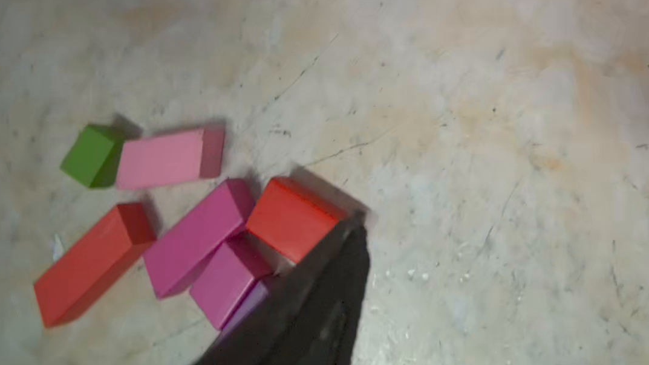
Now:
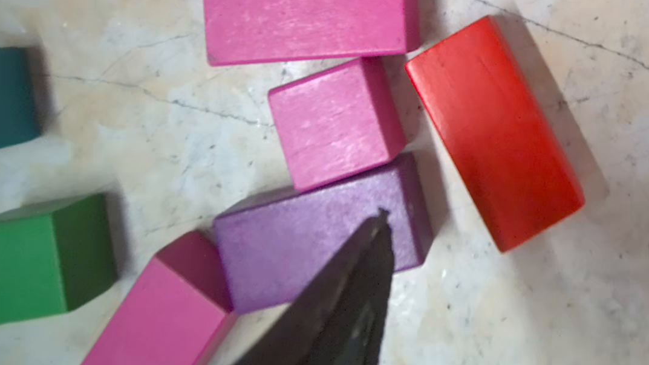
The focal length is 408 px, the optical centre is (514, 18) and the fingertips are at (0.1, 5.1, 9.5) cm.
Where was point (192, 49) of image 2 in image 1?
[154, 307]
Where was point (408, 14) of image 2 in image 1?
[242, 204]
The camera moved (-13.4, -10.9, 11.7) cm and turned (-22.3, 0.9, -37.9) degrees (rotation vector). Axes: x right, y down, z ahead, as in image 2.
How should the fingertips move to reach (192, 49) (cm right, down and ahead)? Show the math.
Match in image 1: (154, 307)
Lens distortion: small, but non-square pixels can throw off triangulation
Estimated depth ≈ 13.8 cm
Right of the camera = (x − centre x) × depth ÷ focal length = (192 − 514) × 13.8 ÷ 408 = -10.9 cm
Down from the camera = (y − centre y) × depth ÷ focal length = (49 − 18) × 13.8 ÷ 408 = 1.0 cm
Offset = (right, down, depth) − fingertips = (-10.9, 1.0, 13.8) − (0.1, 5.1, 9.5) = (-11.0, -4.1, 4.3) cm
Between the fingers? no
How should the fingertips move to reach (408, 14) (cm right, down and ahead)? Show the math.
Match in image 1: (242, 204)
Lens distortion: small
With the camera's turn undone = (242, 204) rotated by (22.3, -0.9, 37.9) degrees = (230, -157)
Shift in x = 230 − 408 = -178 px
Pixels from centre = 230 − 514 = -284 px
Depth = (focal length × move right − pixels from centre × move ahead) ÷ shift = (408 × (-13.4) − (-284) × 11.7) ÷ (-178) = (-5467.2 − (-3322.8)) ÷ (-178) = -2144.4 ÷ (-178) = 12.0 cm
Right of the camera = (x − centre x) × depth ÷ focal length = (408 − 514) × 12.0 ÷ 408 = -3.1 cm
Down from the camera = (y − centre y) × depth ÷ focal length = (14 − 18) × 12.0 ÷ 408 = -0.1 cm
Offset = (right, down, depth) − fingertips = (-3.1, -0.1, 12.0) − (0.1, 5.1, 9.5) = (-3.2, -5.2, 2.5) cm
Between the fingers? no
